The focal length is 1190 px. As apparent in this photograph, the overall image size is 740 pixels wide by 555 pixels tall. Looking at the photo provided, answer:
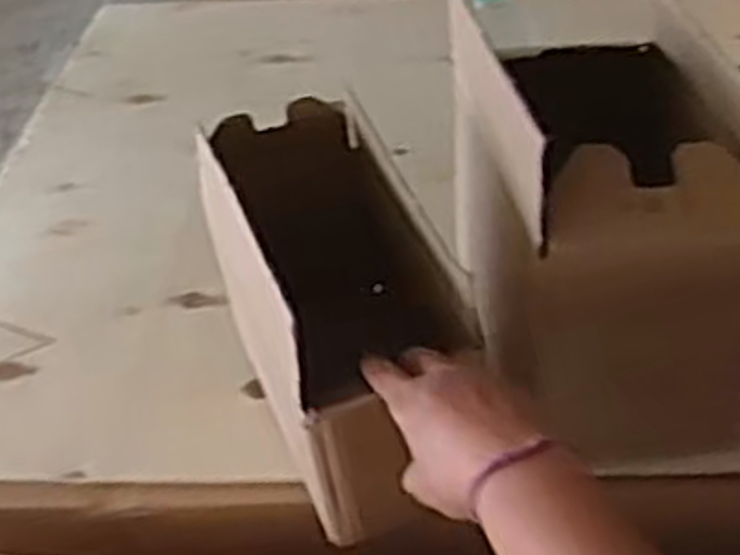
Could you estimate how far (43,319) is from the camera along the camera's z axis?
0.91 meters

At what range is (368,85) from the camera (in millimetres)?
1080

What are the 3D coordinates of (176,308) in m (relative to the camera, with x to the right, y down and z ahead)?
(-0.143, 0.023, 0.894)

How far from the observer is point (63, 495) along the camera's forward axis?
783 mm

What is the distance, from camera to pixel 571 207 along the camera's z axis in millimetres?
664

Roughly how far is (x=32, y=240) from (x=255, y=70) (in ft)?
0.94

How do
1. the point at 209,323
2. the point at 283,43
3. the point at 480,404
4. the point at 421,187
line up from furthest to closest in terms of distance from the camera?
the point at 283,43 → the point at 421,187 → the point at 209,323 → the point at 480,404

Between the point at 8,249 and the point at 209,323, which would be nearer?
the point at 209,323

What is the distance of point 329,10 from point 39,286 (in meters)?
0.46

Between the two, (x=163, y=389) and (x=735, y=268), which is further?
(x=163, y=389)

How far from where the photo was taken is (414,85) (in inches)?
41.39

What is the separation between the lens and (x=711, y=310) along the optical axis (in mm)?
646

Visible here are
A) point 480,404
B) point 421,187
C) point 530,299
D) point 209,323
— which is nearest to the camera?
point 480,404

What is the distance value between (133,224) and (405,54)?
30.2 cm

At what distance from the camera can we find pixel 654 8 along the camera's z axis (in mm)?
750

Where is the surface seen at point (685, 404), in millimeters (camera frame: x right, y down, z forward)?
(182, 74, 681)

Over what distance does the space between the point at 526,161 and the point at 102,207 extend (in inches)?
19.64

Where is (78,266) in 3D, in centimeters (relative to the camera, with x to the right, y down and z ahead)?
(-22.8, -0.9, 95.2)

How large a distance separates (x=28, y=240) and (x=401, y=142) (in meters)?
0.32

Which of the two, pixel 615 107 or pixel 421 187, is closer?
pixel 615 107

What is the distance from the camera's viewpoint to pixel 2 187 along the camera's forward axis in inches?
41.25

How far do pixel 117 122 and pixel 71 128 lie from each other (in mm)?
41

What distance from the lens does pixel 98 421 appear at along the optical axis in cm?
82.2
